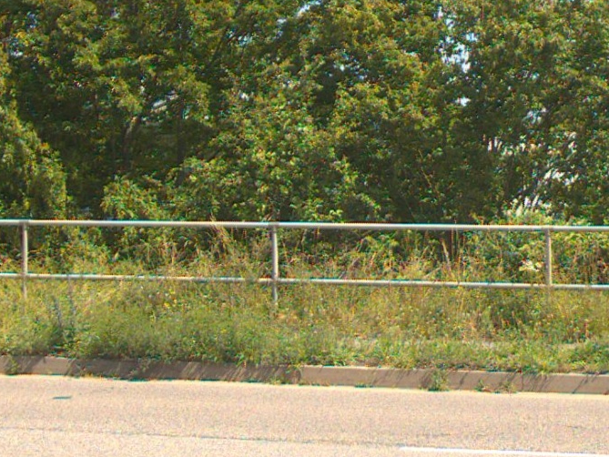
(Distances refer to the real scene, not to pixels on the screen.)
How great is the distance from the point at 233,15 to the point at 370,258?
4496 millimetres

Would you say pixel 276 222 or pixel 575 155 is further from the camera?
pixel 575 155

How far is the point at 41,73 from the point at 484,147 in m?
7.30

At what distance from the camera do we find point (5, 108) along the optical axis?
18813mm

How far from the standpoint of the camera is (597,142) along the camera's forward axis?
18.8 m

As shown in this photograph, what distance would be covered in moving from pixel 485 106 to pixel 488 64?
0.58 metres

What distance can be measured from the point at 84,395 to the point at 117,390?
38 cm

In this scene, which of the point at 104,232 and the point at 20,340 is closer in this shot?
the point at 20,340

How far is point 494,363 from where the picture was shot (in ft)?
41.8

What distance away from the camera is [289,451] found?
9.01m

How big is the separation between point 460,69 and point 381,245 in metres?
2.26

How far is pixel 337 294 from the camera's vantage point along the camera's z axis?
16.1m

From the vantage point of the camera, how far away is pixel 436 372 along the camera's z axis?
12747 millimetres

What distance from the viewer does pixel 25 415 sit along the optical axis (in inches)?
417

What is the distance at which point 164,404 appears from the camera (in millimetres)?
11176

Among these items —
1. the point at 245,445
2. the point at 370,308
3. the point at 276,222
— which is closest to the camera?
the point at 245,445

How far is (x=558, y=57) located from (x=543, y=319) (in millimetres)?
4719

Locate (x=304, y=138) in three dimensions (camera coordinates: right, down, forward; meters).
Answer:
(0.01, -1.04, 17.76)

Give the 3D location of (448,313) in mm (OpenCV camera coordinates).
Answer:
(1554, 879, 15837)

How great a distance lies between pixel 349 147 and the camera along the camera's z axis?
1879 centimetres

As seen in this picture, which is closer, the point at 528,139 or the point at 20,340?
the point at 20,340

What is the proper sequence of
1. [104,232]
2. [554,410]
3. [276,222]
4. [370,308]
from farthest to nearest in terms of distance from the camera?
[104,232], [276,222], [370,308], [554,410]

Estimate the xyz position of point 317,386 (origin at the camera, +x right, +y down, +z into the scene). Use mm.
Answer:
(116, 1309, 12818)
